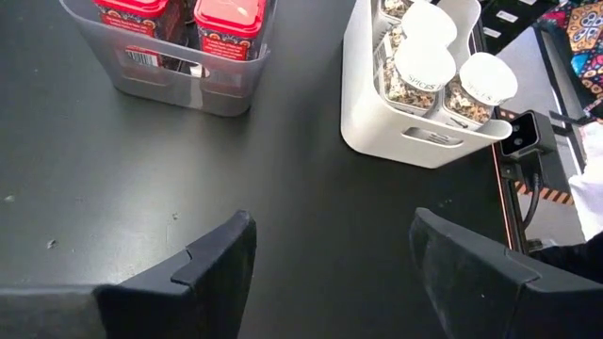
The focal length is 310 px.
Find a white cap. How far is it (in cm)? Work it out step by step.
Position in the image: (488, 80)
Edges: (468, 59), (507, 98)
Apparent size = √((507 − 468)² + (98 − 59)²) = 55 px
True size ≈ 4.3 cm
Distance = focal length × true size ÷ apparent size = 310 × 4.3 ÷ 55 = 24.2 cm
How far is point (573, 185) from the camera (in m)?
1.74
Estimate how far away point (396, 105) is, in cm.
24.1
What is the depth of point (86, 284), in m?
0.20
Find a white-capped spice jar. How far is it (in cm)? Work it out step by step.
Position in the image: (415, 74)
Edges: (393, 107), (435, 44)
Apparent size = √((435 − 393)² + (107 − 44)²) = 76 px
True size ≈ 5.7 cm
Distance = focal length × true size ÷ apparent size = 310 × 5.7 ÷ 76 = 23.2 cm
